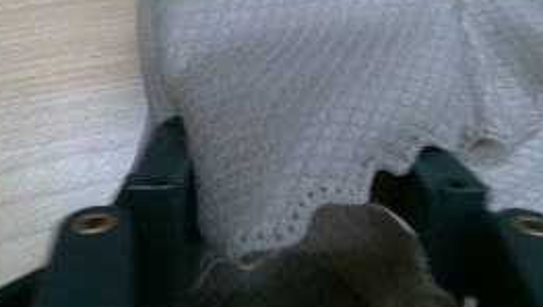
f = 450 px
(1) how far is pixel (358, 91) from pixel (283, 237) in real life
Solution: approximately 30 mm
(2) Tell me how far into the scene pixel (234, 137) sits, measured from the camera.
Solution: approximately 79 mm
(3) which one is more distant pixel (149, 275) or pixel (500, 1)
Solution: pixel (500, 1)
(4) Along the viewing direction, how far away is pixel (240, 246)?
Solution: approximately 71 mm
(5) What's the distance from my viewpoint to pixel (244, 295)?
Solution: approximately 88 mm
